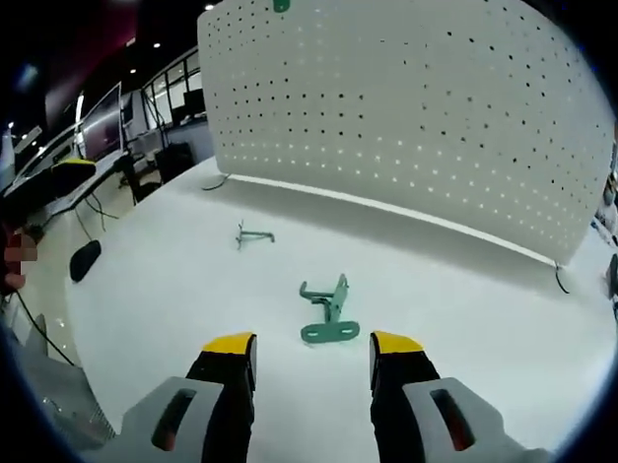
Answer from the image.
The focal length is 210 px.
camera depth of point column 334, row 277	0.200 metres.
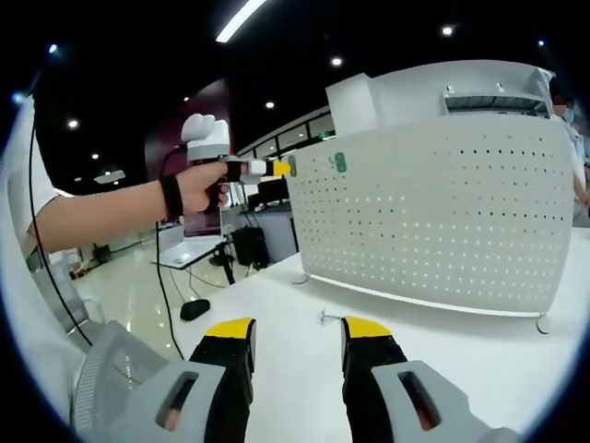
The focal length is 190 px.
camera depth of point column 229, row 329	0.086 metres.
